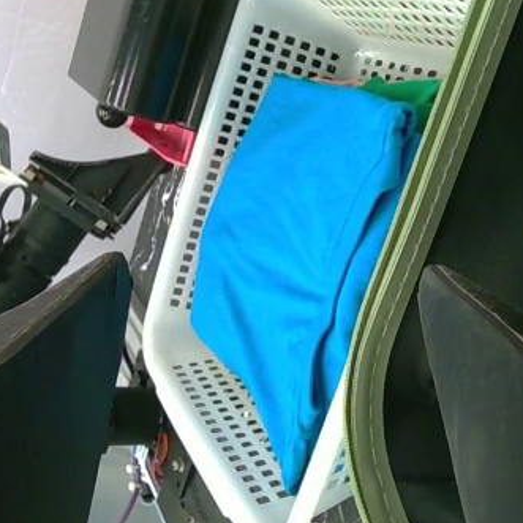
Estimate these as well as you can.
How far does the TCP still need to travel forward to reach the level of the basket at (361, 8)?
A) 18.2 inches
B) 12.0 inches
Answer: B) 12.0 inches
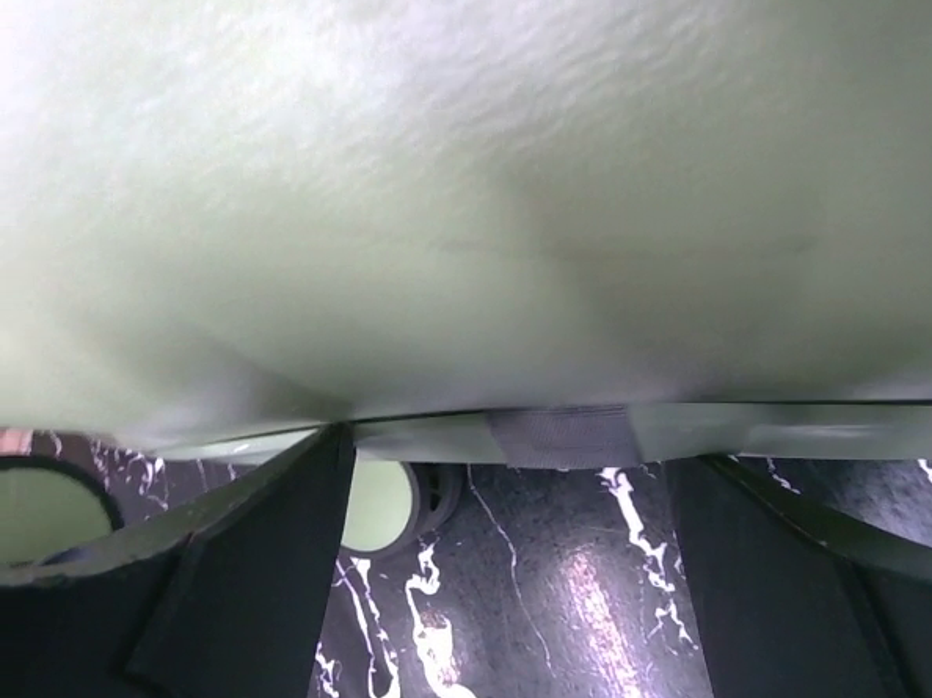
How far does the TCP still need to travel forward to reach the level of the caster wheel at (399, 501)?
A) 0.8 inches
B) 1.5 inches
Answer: B) 1.5 inches
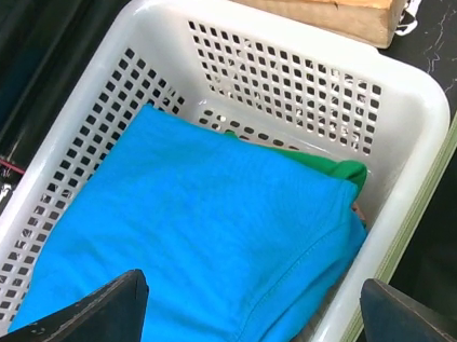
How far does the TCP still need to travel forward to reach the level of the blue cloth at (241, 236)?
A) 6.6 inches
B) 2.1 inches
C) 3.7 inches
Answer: C) 3.7 inches
